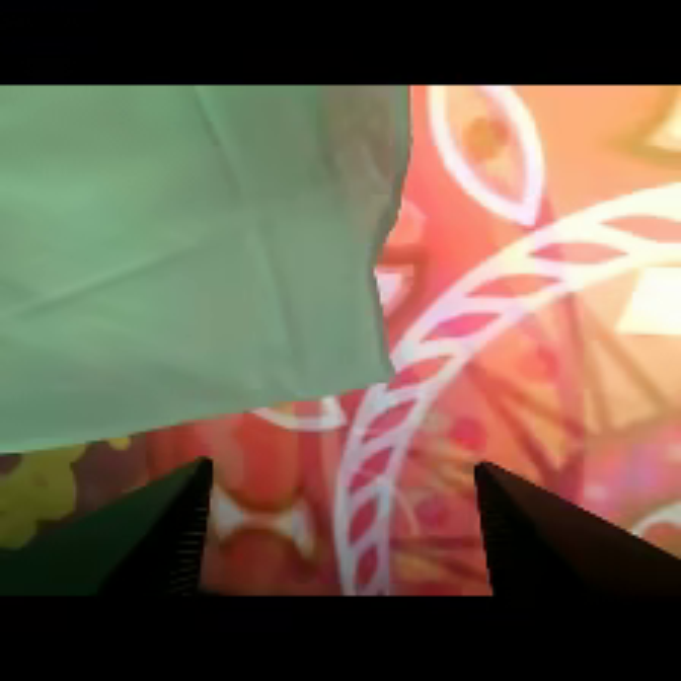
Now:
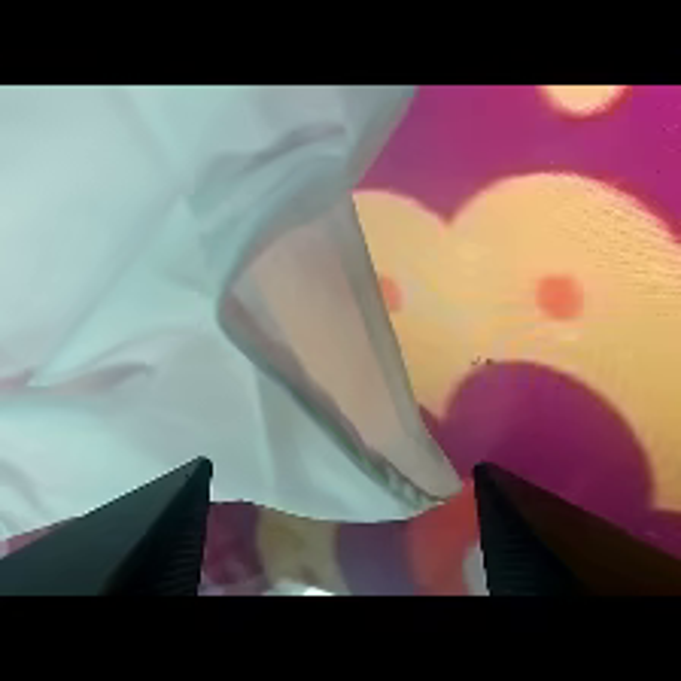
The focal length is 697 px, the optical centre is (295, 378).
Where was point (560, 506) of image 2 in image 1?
on the gripper
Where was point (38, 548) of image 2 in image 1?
on the gripper
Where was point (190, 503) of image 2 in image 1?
on the gripper
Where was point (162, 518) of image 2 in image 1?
on the gripper
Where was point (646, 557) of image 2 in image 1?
on the gripper
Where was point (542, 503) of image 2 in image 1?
on the gripper
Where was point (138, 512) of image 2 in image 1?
on the gripper
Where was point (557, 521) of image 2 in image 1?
on the gripper
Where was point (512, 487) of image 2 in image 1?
on the gripper
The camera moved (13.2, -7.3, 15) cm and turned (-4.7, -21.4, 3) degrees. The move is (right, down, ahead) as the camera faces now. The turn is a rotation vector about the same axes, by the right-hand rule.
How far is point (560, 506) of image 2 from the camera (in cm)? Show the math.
In image 1: it moves with the camera, so can't triangulate
Depth ≈ 13.4 cm
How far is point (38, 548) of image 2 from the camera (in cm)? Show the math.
In image 1: it moves with the camera, so can't triangulate
Depth ≈ 11.3 cm
